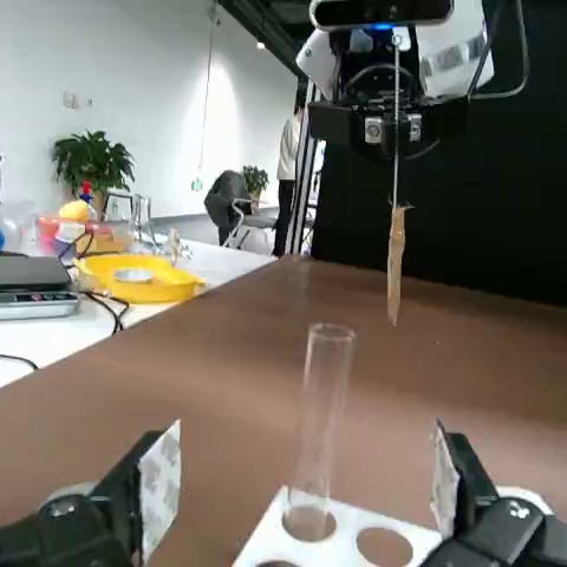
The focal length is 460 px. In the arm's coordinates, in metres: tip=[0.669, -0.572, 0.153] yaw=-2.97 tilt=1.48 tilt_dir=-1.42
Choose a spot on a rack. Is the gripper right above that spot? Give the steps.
Rack: at (347, 540)
Spot straight below the gripper: below the picture
Error right in the picture ≈ 0.022 m
Error up in the picture ≈ 0.014 m
Picture right, in the arm's axes = (cos(yaw), sin(yaw)) = (cos(-2.97), sin(-2.97)) = (-0.985, -0.171)
Picture up, in the arm's axes = (-sin(yaw), cos(yaw)) = (0.171, -0.985)
Move = error right × picture right + error up × picture up = 0.022 × (-0.985, -0.171) + 0.014 × (0.171, -0.985) = (-0.019, -0.018) m
New position = tip + move = (0.669, -0.572) + (-0.019, -0.018) = (0.650, -0.590) m
Length of the move = √((-0.019)² + (-0.018)²) = 0.026 m
Lined up (within 0.02 m)? 0.026 ≥ 0.02, so no
